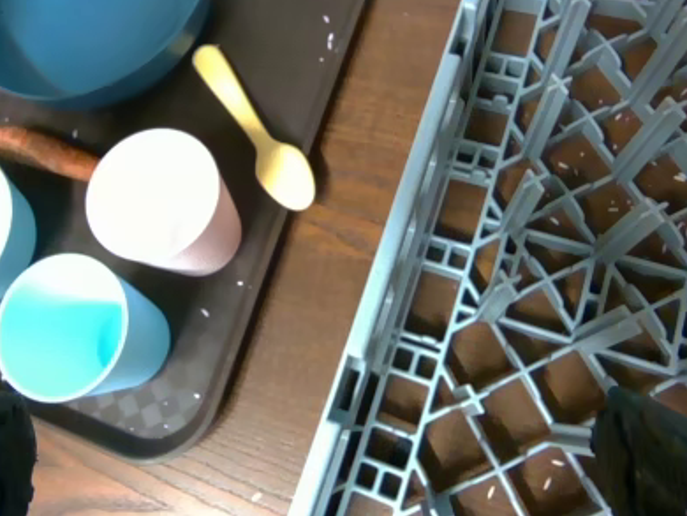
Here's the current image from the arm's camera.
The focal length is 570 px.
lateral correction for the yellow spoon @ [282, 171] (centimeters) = left: 1.5
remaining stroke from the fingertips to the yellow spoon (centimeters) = 28.2
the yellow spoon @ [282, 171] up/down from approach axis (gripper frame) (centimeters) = down: 4.8
